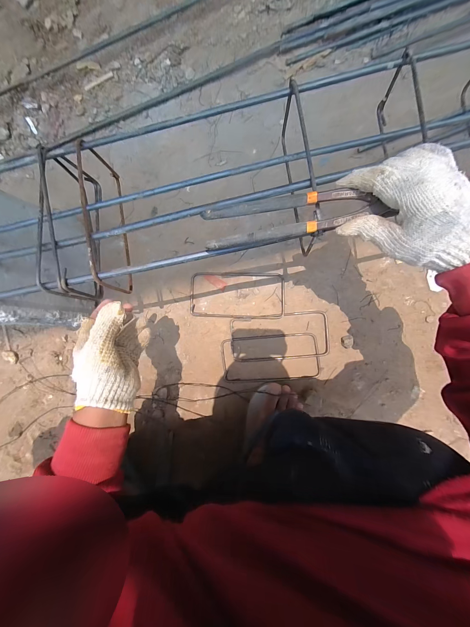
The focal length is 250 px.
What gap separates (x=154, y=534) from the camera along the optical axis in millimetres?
200

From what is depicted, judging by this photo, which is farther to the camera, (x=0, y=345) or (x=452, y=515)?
(x=0, y=345)

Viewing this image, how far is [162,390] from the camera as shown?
54.2 cm

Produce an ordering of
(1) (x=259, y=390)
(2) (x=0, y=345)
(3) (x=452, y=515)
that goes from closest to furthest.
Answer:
(3) (x=452, y=515)
(1) (x=259, y=390)
(2) (x=0, y=345)

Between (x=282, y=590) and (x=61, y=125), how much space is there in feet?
2.699

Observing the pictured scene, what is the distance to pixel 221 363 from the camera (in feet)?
1.708

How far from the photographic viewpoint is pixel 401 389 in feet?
1.550

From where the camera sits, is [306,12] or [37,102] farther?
[37,102]

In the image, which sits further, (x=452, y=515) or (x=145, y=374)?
(x=145, y=374)

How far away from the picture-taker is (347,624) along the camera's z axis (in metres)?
0.122

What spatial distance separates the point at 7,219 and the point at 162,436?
48.2 cm

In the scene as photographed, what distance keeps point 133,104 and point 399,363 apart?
30.67 inches

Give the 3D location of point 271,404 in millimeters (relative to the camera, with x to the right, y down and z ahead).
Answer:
(71, 176, 473)

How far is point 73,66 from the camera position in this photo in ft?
1.776

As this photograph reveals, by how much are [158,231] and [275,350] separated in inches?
13.60

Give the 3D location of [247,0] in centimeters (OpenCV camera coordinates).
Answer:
(2.7, -65.1, 51.0)

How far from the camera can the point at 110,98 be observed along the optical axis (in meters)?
0.538

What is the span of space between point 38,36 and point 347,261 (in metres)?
0.824

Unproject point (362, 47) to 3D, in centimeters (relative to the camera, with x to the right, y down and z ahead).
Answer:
(25.5, -53.1, 49.0)

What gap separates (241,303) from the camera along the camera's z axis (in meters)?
0.515

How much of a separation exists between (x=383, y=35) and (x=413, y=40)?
0.057 m

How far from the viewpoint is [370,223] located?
253 millimetres

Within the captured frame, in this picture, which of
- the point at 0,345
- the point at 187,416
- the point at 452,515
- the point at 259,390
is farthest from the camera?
the point at 0,345
